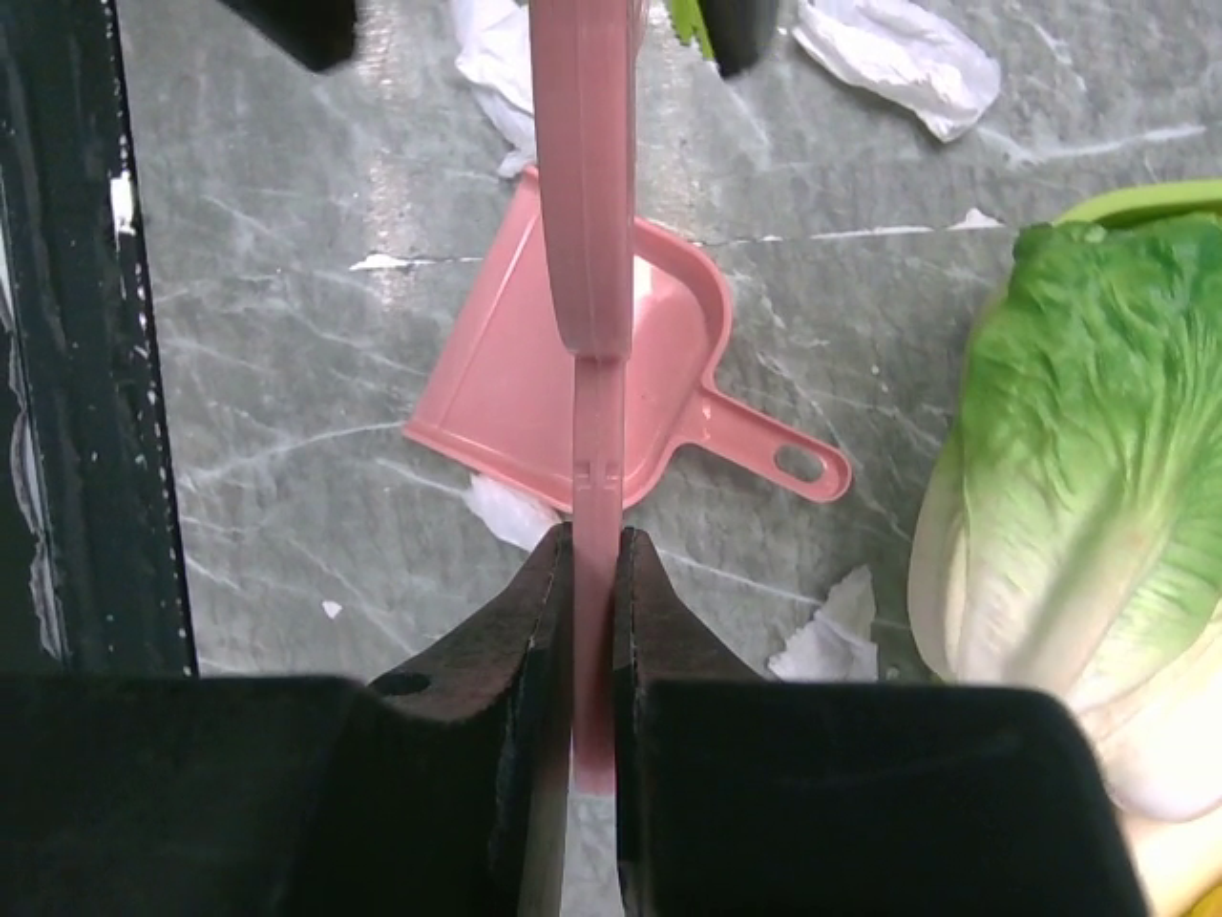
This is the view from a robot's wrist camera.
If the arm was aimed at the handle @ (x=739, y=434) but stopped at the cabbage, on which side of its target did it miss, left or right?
right
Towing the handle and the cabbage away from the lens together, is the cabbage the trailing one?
yes
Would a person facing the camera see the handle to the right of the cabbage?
yes
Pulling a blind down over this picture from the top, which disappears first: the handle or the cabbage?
the handle
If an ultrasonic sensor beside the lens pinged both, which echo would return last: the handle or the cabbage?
the handle
